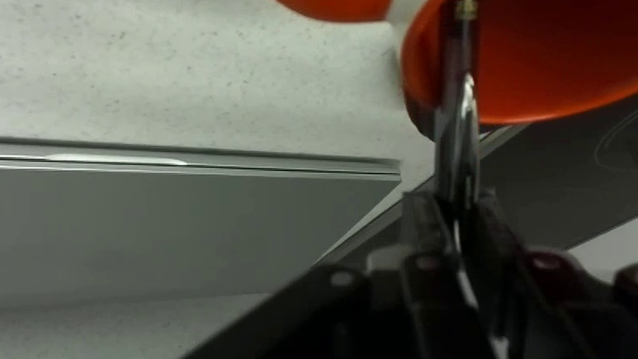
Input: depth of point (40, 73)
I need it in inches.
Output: 10.7 inches
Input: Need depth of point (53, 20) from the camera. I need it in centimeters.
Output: 24.4 centimeters
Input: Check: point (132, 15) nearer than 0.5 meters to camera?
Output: Yes
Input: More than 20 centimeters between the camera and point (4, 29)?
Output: Yes
